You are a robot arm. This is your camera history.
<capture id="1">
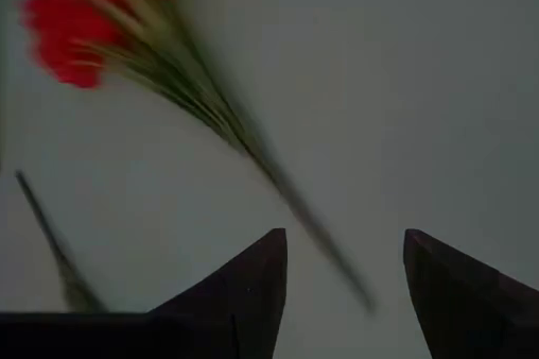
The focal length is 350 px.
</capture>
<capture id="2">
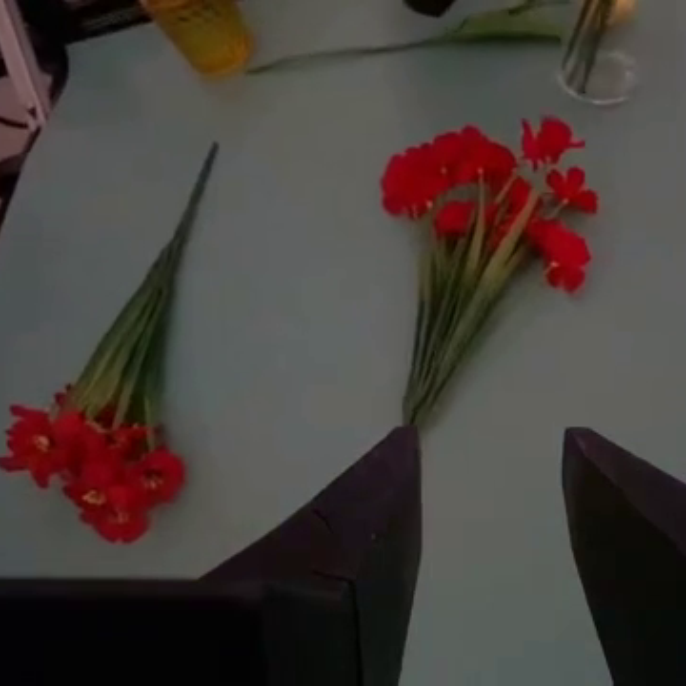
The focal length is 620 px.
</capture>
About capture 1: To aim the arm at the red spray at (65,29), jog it 17.3 cm to the left and 7.2 cm up.
